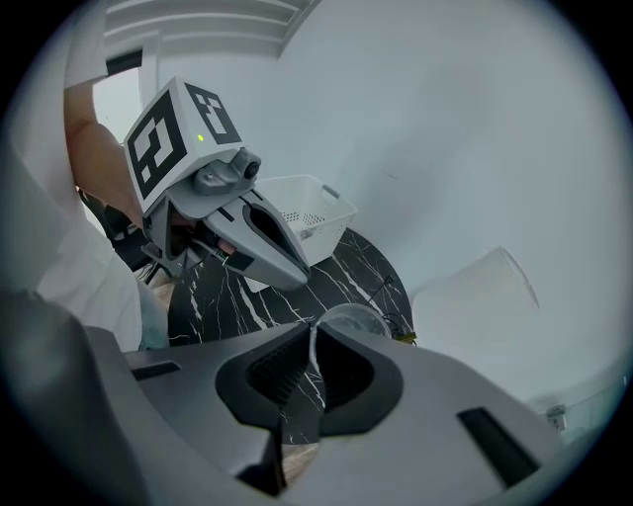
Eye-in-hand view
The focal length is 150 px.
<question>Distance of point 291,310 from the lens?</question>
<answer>40.0 cm from the camera.</answer>
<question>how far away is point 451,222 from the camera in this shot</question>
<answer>Somewhere near 37.0 cm.</answer>
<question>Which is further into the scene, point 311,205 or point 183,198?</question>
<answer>I'd go with point 311,205.</answer>
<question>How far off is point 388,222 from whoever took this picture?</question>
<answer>I'd say 56.2 cm.</answer>
